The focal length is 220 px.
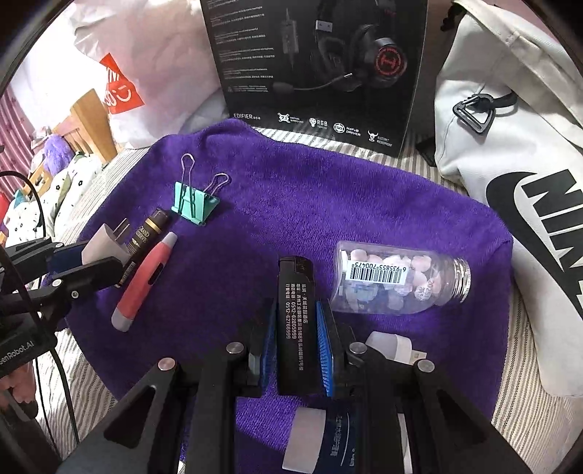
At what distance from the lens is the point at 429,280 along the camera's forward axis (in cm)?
9.9

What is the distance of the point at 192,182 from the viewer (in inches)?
7.43

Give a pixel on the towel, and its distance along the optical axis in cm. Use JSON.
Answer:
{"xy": [309, 205], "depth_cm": 16.3}

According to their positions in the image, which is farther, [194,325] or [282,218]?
[282,218]

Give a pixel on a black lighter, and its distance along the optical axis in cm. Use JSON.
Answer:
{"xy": [293, 320], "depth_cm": 11.1}

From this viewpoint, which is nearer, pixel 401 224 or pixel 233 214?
pixel 401 224

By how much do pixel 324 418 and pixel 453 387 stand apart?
0.055 m

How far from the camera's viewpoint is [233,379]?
6.5cm

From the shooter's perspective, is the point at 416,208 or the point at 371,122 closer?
the point at 416,208

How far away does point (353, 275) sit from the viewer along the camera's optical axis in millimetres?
103

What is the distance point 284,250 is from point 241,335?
72 millimetres

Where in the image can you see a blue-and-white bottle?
[321, 441]

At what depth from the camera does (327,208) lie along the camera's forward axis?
0.525 ft

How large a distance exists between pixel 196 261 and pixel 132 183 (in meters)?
0.123

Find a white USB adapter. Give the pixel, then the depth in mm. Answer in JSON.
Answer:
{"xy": [392, 346], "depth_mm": 94}

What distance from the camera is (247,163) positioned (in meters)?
0.175

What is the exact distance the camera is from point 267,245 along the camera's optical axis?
151 mm

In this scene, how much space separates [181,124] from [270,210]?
189 millimetres

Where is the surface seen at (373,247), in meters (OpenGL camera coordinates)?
(0.037, 0.000, -0.104)

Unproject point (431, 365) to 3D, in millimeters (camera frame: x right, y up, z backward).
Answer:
(50, -43, -64)

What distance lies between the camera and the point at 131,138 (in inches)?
9.15
